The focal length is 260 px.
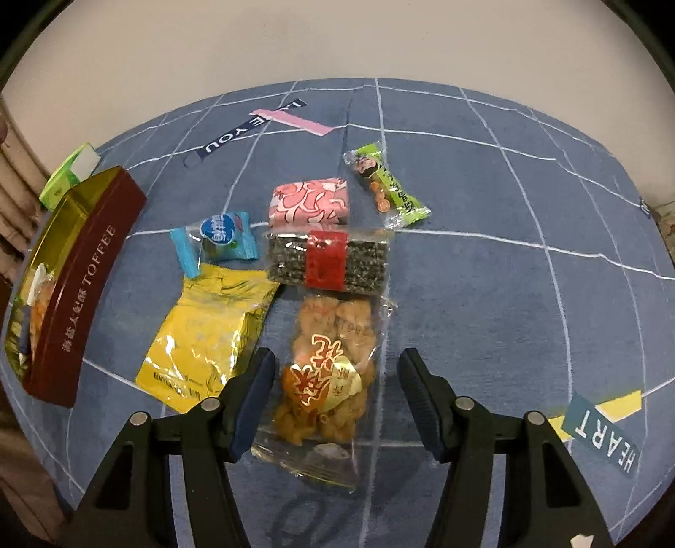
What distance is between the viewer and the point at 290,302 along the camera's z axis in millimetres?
144

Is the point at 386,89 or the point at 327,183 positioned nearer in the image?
the point at 327,183

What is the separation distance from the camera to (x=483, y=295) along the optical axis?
0.448 ft

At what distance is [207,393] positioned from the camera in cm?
11.2

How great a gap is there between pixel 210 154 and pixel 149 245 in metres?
0.119

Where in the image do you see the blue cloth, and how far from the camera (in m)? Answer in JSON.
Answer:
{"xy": [485, 295], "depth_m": 0.136}

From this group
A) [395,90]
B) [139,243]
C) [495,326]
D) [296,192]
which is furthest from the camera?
[395,90]

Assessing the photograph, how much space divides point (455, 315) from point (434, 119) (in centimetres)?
21.9

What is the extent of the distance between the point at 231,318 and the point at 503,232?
18.3cm

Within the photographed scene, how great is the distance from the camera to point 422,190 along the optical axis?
0.574ft

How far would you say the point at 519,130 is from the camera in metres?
0.218

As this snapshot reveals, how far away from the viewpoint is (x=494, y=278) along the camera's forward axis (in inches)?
5.53

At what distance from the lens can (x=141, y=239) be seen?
0.603 ft

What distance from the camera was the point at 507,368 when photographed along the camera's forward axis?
116 millimetres

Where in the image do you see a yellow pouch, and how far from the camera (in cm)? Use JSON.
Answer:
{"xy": [207, 333], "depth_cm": 12.0}

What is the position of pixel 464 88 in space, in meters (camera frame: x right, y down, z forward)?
(0.193, -0.299, 0.270)

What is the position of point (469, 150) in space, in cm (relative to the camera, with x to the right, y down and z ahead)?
(12.5, -12.7, 19.7)

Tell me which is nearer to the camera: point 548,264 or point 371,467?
point 371,467

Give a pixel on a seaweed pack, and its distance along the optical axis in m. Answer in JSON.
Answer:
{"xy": [329, 261], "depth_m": 0.117}
